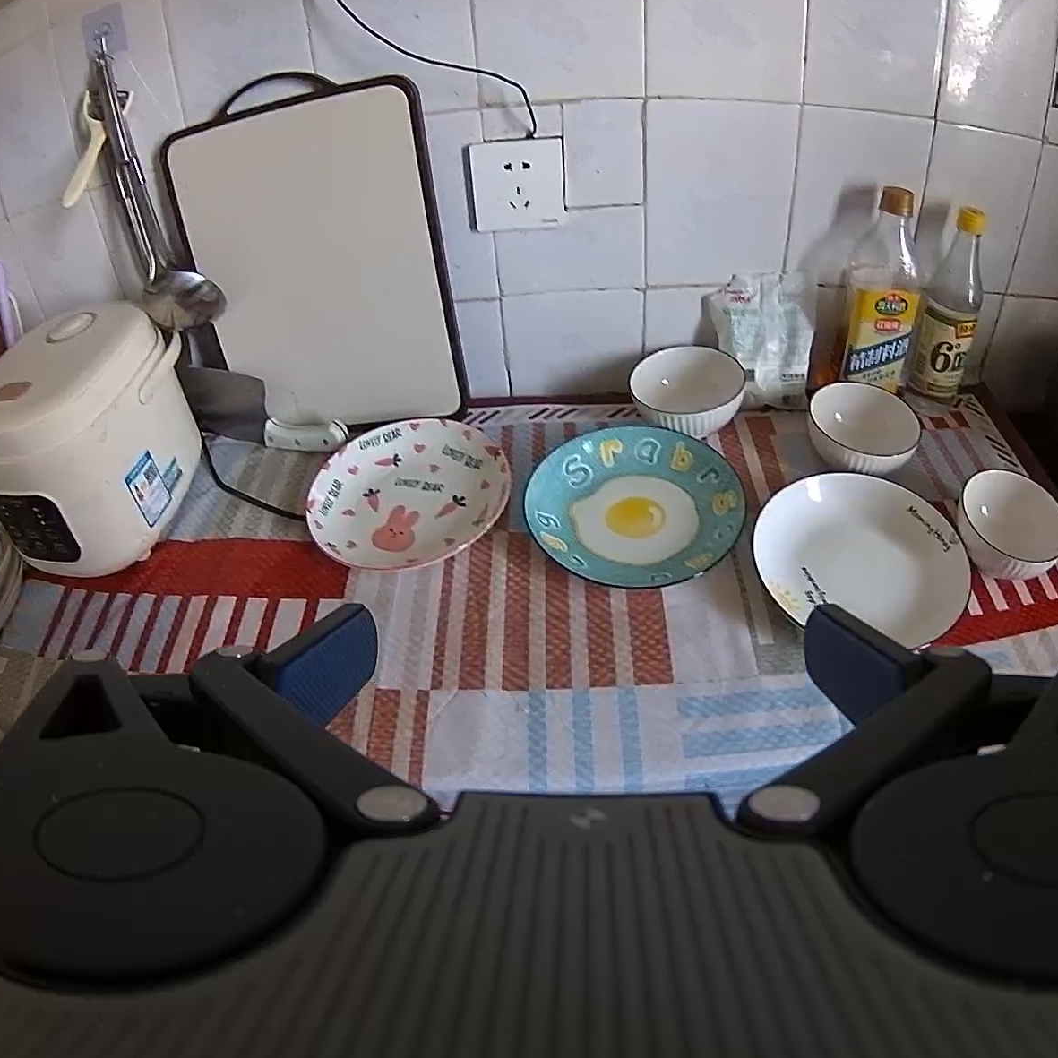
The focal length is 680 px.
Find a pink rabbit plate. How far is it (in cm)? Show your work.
Location: (408, 506)
Edge pixels: (306, 511), (510, 478)
Apparent size = √((510 − 306)² + (511 − 478)²) = 207 px
Physical size ≈ 20.1 cm
Distance from the camera = focal length × physical size ÷ apparent size = 680 × 20.1 ÷ 207 = 66.0 cm
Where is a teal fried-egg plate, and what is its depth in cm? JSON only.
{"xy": [633, 506], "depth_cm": 62.9}
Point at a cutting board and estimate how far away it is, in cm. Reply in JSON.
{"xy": [316, 259], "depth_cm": 61.3}
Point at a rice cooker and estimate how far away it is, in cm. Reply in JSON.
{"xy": [73, 438], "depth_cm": 47.4}
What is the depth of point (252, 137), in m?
0.53
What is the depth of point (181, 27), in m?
0.46
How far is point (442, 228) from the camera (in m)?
0.63
